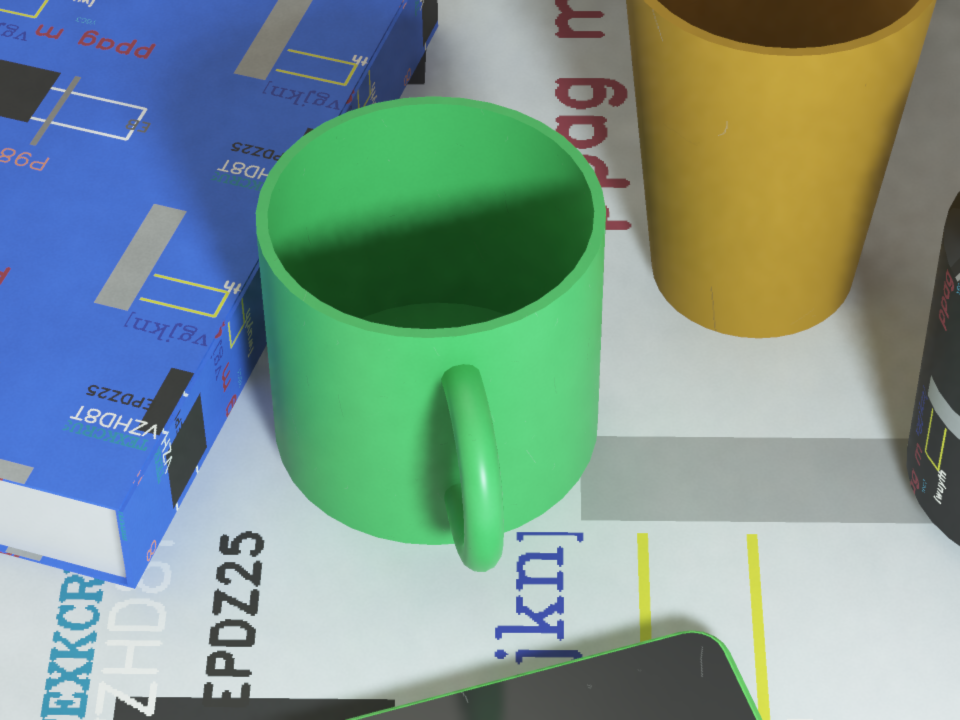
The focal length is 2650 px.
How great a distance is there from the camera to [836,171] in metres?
0.70

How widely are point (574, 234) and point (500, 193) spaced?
28 millimetres

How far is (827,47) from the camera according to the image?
0.66 m

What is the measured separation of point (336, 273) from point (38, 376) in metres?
0.09

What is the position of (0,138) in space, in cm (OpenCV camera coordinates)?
(-13.8, -6.4, 76.4)

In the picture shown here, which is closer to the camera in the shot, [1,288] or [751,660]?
[751,660]

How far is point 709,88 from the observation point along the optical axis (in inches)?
26.64

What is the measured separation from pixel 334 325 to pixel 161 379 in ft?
0.23

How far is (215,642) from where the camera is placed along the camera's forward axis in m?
0.68

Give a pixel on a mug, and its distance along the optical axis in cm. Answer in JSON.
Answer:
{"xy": [433, 258], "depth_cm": 74.3}

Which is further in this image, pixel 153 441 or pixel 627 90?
pixel 627 90

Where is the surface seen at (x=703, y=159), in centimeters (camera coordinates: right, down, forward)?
(5.9, -5.3, 69.9)

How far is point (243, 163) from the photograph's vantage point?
2.480 feet

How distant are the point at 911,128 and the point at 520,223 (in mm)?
154

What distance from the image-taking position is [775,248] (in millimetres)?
720

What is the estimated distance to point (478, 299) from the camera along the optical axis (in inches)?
29.64

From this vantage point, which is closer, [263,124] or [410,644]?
[410,644]

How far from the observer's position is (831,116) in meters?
0.68
